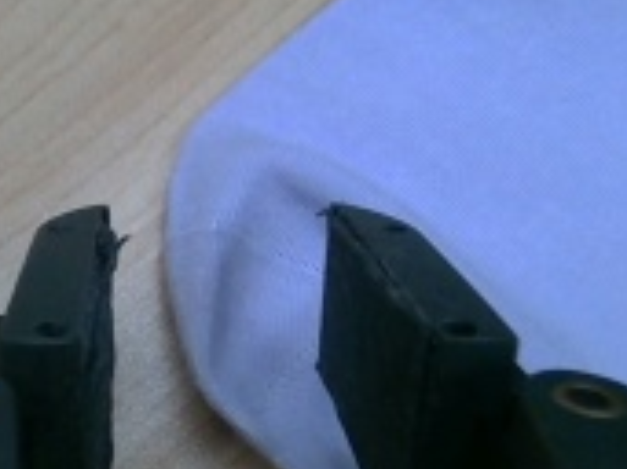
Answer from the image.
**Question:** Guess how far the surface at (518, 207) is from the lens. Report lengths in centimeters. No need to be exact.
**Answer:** 15

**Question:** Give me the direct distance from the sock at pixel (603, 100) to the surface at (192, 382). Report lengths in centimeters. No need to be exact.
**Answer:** 10

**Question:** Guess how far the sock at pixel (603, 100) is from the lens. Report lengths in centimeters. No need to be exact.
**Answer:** 16

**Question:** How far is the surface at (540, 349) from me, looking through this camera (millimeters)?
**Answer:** 133

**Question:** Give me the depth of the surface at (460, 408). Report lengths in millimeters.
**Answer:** 77

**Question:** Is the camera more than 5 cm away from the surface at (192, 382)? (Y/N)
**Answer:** Y.

